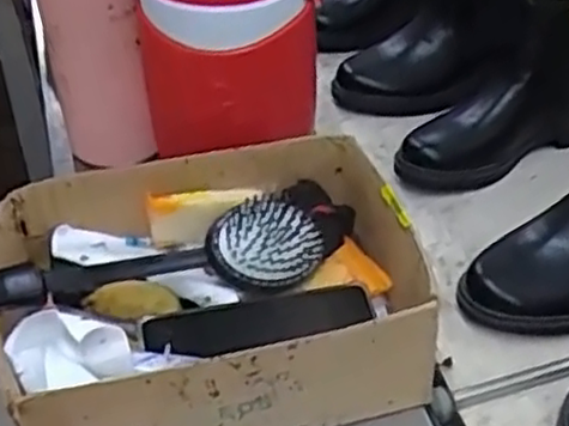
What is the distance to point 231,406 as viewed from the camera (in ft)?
1.745

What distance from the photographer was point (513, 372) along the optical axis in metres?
0.658

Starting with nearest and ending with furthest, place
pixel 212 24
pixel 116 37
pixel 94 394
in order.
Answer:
pixel 94 394, pixel 212 24, pixel 116 37

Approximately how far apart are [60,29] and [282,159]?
0.235 metres

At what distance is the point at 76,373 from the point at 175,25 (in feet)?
0.917

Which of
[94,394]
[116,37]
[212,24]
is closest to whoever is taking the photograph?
[94,394]

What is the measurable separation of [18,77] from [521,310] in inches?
22.64

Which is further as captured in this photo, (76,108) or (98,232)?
(76,108)

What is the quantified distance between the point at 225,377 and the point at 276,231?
14.1 centimetres

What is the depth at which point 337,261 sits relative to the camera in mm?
640

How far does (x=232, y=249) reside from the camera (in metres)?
0.598

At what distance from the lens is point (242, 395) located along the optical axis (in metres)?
0.523

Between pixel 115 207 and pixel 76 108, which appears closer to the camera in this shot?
pixel 115 207

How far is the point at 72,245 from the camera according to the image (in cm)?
64.8

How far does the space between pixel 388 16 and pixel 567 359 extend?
1.498ft

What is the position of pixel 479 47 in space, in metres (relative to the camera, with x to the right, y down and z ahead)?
(0.208, -0.176, 0.891)

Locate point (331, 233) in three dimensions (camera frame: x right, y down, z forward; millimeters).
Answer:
(35, 16, 639)

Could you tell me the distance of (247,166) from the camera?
0.647 m

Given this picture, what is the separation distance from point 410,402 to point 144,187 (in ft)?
0.819

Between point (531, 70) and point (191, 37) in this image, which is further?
point (531, 70)

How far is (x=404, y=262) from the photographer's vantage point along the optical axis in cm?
58.3

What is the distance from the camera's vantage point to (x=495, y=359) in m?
0.668

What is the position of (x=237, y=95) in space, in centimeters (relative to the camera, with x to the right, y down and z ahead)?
(-3.6, -9.1, 65.5)
